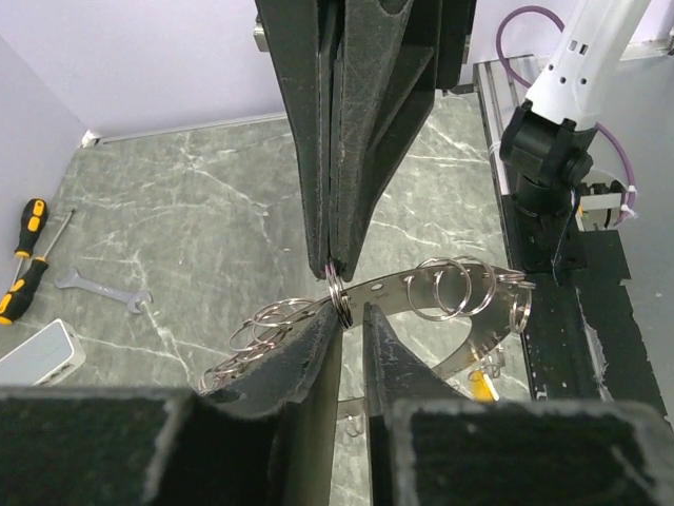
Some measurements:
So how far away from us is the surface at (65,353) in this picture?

23.0 in

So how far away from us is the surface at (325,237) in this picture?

5.4 in

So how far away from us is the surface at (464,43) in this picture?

6.0 in

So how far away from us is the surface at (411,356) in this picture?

3.8 in

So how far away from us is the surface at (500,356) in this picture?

17.3 in

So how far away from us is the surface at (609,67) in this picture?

15.3 in

